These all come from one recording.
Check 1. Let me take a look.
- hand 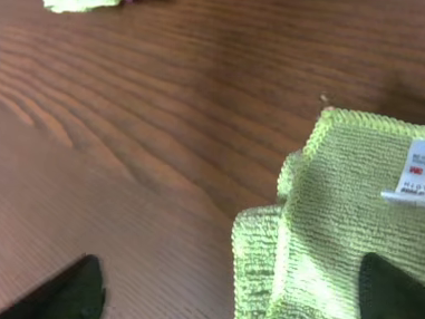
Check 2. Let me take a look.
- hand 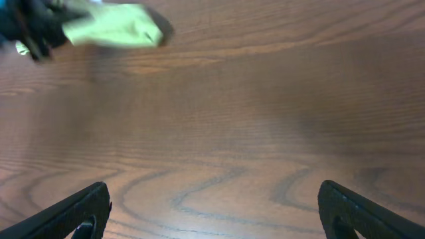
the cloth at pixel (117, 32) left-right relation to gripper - left
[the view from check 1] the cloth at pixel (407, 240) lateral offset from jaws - 0.06 meters right
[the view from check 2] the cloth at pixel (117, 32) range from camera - 0.38 meters
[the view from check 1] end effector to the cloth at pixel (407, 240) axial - 0.02 meters
